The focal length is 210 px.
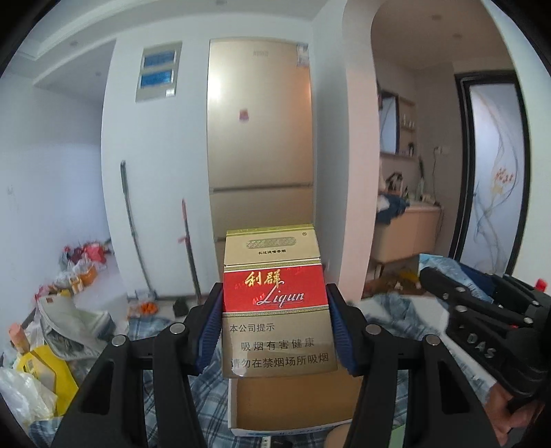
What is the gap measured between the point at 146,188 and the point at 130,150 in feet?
1.092

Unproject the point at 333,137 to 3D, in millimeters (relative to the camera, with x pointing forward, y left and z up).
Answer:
(1269, -385, 628)

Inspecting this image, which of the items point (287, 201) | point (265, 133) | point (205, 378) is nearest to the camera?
point (205, 378)

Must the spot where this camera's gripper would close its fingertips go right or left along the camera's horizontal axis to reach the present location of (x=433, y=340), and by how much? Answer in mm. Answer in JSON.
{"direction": "right", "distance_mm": 66}

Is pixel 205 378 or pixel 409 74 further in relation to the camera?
pixel 409 74

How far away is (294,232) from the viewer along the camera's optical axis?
0.130 metres

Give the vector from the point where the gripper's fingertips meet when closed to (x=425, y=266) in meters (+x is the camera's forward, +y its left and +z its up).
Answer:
(0.014, -0.128, 0.006)

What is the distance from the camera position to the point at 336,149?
1264 millimetres

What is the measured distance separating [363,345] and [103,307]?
2.171m

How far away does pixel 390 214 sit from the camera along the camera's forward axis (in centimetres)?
127.7

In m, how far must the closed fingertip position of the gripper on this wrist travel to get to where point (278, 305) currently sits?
0.028

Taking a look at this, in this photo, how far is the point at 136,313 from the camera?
137.8 centimetres

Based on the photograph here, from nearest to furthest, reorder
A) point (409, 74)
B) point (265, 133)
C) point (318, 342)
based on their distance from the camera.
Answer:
1. point (318, 342)
2. point (265, 133)
3. point (409, 74)

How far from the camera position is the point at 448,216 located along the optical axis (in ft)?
4.897

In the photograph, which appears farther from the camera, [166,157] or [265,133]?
[166,157]

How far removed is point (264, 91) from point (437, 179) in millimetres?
1775

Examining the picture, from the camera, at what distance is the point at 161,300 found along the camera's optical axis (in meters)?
1.606

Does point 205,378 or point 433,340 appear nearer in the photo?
point 433,340

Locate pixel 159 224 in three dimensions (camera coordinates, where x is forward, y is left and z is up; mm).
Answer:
(1422, 867, 62)

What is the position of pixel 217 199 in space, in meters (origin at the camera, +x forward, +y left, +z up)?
(0.980, 0.278, 0.157)

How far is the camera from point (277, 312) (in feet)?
0.332

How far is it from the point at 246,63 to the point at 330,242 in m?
1.256

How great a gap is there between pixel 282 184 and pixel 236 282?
952mm

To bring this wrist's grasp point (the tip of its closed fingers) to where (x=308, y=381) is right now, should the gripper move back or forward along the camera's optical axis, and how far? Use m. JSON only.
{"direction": "forward", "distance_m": 0.167}

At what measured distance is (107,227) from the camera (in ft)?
8.868

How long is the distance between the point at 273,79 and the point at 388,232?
3.950 feet

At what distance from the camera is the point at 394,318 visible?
0.432 meters
